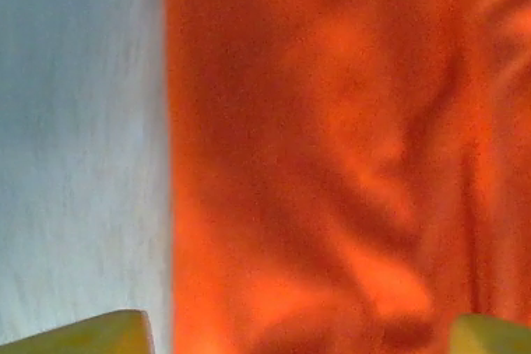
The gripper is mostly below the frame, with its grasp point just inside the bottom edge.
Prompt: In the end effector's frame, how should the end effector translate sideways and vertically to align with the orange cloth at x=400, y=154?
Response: 4.4 centimetres right, then 4.0 centimetres down.

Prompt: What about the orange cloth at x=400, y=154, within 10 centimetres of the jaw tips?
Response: No.

